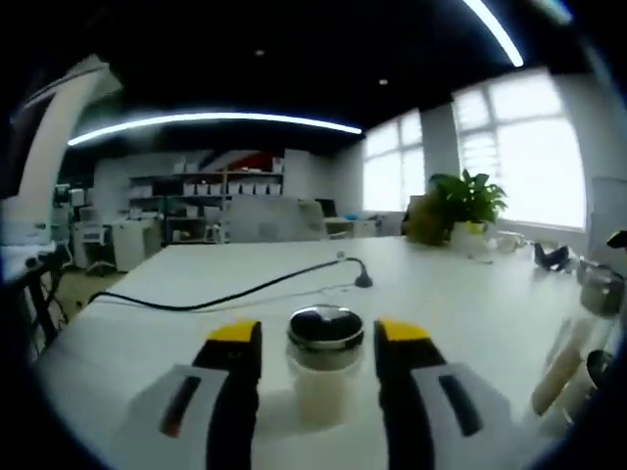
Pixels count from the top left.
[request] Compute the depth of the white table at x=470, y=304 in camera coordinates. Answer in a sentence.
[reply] The image puts the white table at x=470, y=304 at a depth of 27 cm.
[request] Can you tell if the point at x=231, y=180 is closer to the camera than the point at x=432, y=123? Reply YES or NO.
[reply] NO.
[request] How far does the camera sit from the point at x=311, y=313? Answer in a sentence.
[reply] As far as I can tell, the point at x=311, y=313 is 12 cm from the camera.
